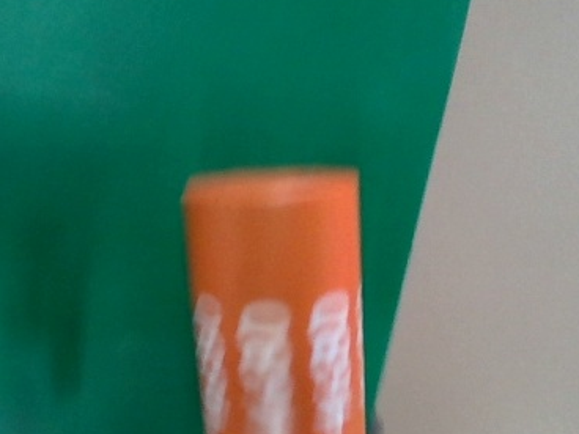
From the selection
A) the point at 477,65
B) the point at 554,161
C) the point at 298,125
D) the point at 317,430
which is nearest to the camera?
the point at 317,430

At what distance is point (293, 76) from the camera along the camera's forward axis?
0.177 metres

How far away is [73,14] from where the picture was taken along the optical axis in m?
0.157

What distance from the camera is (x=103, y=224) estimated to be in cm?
16.7

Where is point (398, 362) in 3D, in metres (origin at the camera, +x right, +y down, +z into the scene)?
(0.052, 0.070, 0.292)

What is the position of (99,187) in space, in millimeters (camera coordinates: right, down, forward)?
(-52, -8, 165)

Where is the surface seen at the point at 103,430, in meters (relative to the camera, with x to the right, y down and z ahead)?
(-0.056, 0.064, 0.175)

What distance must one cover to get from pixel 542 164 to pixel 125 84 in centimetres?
21.7

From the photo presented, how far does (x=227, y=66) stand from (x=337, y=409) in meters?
0.097

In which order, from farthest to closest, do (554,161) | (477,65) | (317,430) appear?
(554,161) → (477,65) → (317,430)

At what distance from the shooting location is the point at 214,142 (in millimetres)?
173

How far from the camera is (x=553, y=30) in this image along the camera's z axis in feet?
0.965

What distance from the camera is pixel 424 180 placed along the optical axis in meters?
0.194

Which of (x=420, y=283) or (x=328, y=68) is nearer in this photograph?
(x=328, y=68)

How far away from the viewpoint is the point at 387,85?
0.186m

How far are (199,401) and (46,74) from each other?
4.09 inches

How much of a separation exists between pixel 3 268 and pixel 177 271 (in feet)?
0.155

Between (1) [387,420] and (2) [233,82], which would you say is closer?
(2) [233,82]

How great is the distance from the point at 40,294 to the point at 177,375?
0.047 meters

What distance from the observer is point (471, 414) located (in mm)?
311

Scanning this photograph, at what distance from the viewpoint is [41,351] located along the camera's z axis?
166 millimetres

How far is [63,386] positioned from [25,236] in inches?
1.77

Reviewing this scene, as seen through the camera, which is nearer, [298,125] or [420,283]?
[298,125]
